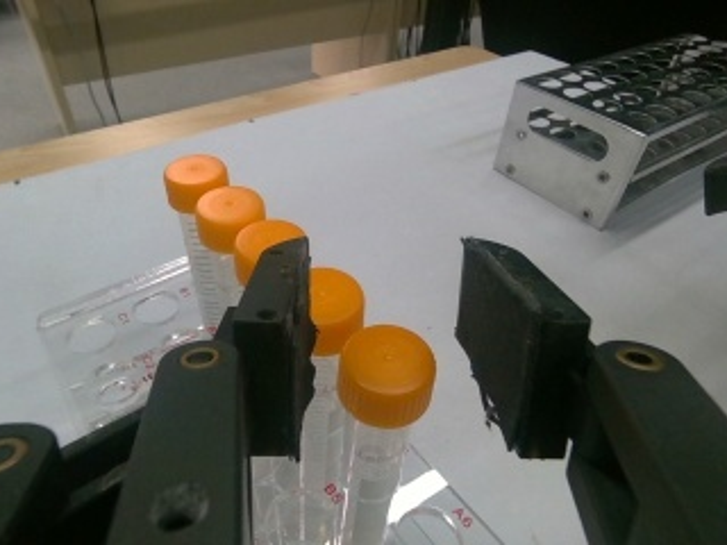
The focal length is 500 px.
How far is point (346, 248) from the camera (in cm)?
32.5
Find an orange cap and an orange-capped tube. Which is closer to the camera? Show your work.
Orange cap: at (387, 366), depth ≈ 10.5 cm
Orange-capped tube: at (264, 232), depth ≈ 13.4 cm
Depths: 10.5 < 13.4
Closer to the camera: orange cap
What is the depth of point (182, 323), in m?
0.180
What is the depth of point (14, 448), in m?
0.057
